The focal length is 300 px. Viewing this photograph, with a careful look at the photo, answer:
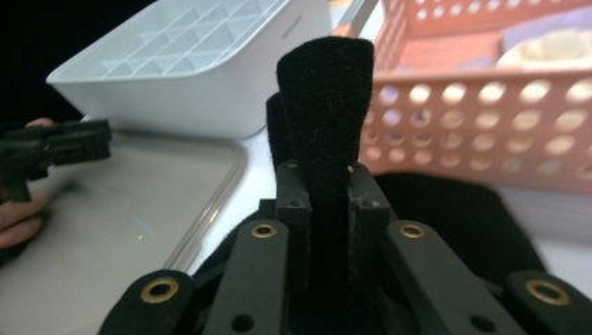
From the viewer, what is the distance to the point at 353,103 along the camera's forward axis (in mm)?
83

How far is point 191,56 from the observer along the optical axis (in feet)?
1.092

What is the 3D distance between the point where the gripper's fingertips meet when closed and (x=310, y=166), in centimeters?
2.7

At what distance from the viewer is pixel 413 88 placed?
0.474 feet

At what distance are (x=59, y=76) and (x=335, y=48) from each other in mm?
446

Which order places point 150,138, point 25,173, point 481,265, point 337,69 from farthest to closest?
1. point 150,138
2. point 25,173
3. point 481,265
4. point 337,69

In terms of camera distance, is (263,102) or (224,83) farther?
(263,102)

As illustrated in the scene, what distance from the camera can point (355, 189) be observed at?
85 millimetres

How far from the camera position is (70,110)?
532 millimetres

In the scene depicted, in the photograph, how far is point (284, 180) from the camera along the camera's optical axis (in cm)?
9.1

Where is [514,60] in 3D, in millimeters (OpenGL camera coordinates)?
(157, 77, -216)

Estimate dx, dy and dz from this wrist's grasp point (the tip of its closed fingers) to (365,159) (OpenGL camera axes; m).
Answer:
(0.037, 0.011, -0.088)

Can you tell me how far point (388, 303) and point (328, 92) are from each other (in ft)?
0.177

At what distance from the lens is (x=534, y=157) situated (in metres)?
0.148

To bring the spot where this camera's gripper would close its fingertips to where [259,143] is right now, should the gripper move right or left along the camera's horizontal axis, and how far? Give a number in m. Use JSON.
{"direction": "left", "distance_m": 0.042}

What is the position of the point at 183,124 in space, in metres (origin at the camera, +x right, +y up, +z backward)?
(-0.112, 0.043, -0.304)

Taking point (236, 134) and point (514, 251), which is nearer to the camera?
point (514, 251)

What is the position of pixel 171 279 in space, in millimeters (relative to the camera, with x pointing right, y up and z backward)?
(-24, -22, -58)

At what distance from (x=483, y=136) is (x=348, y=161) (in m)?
0.101

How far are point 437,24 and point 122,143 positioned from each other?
37.4 cm

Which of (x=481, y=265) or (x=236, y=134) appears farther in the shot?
(x=236, y=134)

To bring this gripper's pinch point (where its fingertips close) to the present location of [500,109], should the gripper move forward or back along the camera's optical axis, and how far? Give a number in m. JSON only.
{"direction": "forward", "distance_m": 0.024}

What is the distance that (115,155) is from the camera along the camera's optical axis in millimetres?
354

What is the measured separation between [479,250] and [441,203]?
1.42 inches

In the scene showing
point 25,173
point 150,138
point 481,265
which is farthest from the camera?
point 150,138

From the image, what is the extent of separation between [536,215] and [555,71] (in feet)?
0.264

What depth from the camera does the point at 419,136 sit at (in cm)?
16.6
